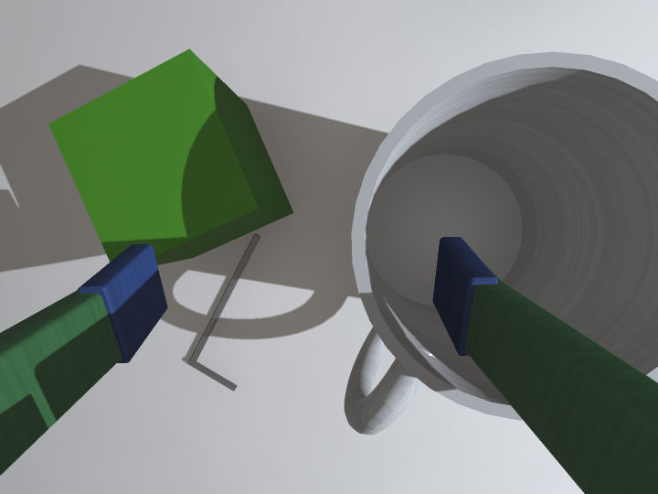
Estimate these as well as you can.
Input: depth of the hex key at (217,316)
(in millimeters) Just the number.
Output: 188
Input: What's the range from the camera to the cube at (171,163) (millimeters)? Just the number.
Output: 126
Input: Estimate depth: the mug at (526,209). (in millimeters) Just the number.
Output: 160
Input: how far is it the cube at (171,163) to the hex key at (217,316)
(in millimeters) Just the number.
Output: 90
Input: Point (305,213) — depth (millimeters)? Just the number.
Output: 182
Input: Give me the depth of point (336,252). (in millimeters) Just the number.
Output: 182
